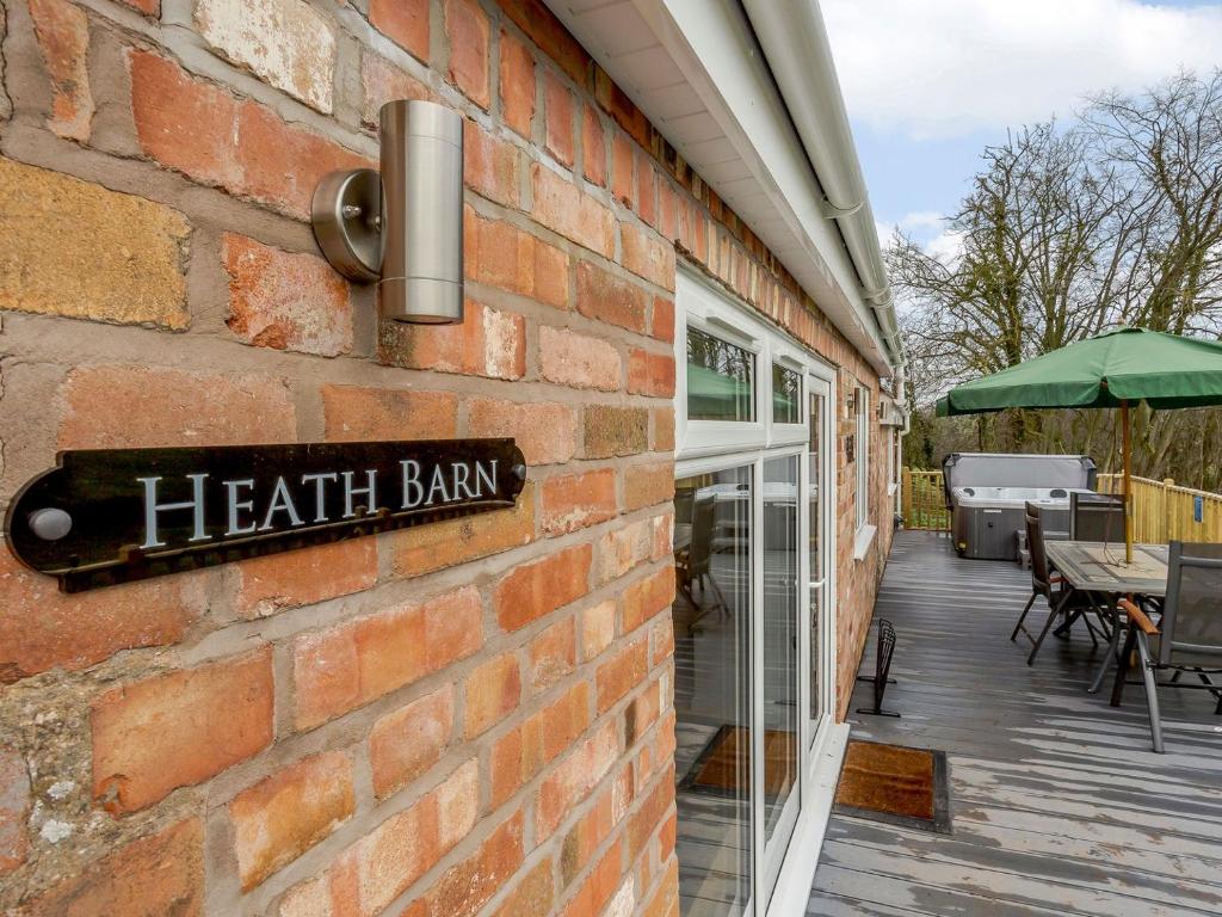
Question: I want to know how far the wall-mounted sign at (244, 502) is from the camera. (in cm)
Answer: roughly 72.1 centimetres

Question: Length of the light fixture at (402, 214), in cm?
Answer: roughly 20.2 centimetres

